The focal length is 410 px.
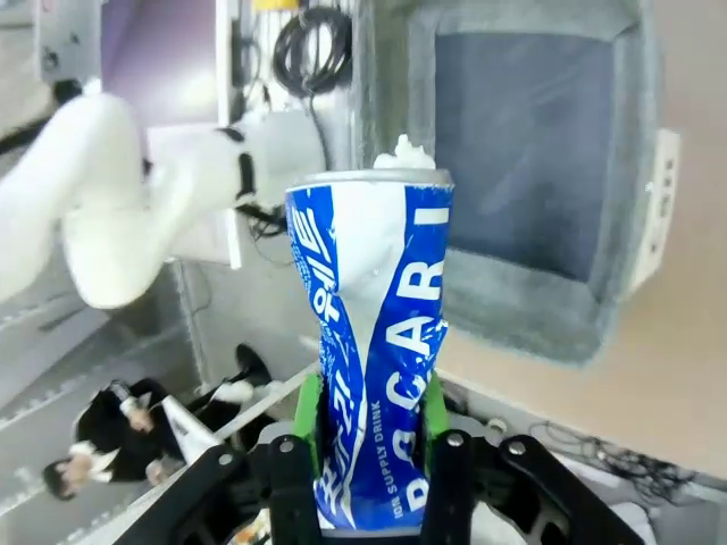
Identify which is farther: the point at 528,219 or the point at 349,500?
the point at 528,219

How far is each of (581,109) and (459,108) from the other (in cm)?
11.0

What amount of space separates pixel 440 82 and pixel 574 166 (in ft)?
0.464

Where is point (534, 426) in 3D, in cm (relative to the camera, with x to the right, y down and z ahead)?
(61.3, 52.2, 132.8)

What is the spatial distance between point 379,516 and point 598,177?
0.293 meters

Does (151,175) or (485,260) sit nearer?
(485,260)

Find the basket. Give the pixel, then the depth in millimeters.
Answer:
(500, 302), 369 millimeters

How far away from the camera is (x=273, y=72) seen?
604 mm

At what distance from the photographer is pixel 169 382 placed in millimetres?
3073

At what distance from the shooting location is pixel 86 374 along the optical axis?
2385mm

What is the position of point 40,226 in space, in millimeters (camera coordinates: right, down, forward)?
(-323, -55, 317)

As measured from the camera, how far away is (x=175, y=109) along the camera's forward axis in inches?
27.66

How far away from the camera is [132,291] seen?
442mm

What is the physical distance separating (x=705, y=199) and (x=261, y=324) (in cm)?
270.8

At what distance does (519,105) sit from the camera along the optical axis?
30.4 cm

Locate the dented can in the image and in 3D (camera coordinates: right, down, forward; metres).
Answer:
(376,329), at (0.003, 0.012, 0.103)

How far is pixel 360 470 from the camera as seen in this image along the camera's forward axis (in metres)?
0.117

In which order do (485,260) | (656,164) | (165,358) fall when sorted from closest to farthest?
1. (656,164)
2. (485,260)
3. (165,358)

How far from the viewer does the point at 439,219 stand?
0.094 m
